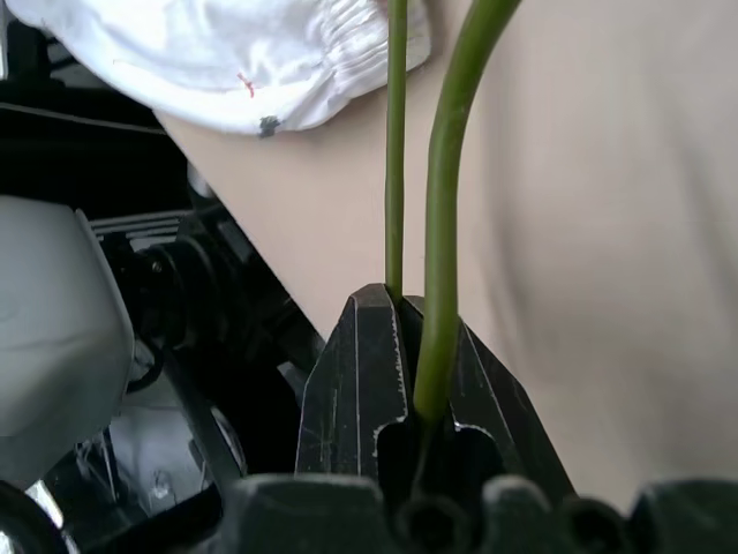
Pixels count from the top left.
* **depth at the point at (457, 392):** 6.4 cm
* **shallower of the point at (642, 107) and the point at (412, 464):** the point at (412, 464)
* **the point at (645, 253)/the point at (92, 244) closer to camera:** the point at (645, 253)
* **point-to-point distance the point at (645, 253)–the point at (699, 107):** 3.7 cm
